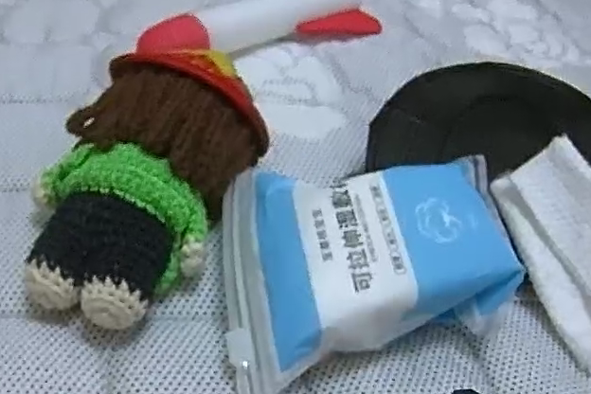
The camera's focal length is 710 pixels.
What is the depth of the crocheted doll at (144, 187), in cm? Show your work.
Real size ≈ 5.8 cm
Edges: (73, 148), (208, 223)
Apparent size = √((208 − 73)² + (223 − 148)²) = 154 px
Depth = focal length × real size / apparent size = 710 × 5.8 / 154 = 26.7 cm
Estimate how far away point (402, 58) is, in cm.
41.6
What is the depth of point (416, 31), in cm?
44.8
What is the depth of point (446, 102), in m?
0.30
